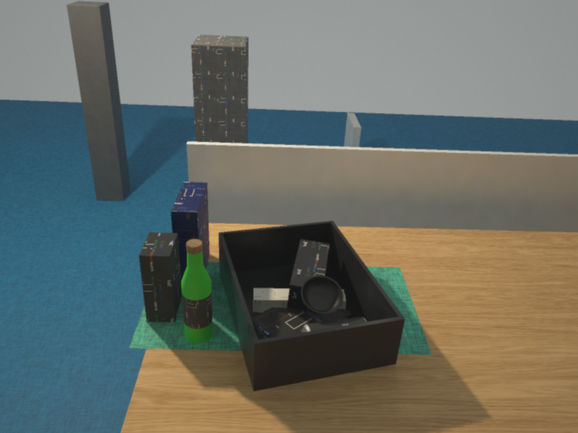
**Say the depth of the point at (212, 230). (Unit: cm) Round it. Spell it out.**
one hundred forty-seven centimetres

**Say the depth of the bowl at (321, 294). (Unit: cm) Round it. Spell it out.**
one hundred nine centimetres

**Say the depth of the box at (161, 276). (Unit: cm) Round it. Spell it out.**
one hundred five centimetres

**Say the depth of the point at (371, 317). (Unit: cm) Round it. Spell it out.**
one hundred eleven centimetres

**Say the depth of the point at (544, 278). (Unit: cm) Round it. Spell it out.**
one hundred thirty-four centimetres

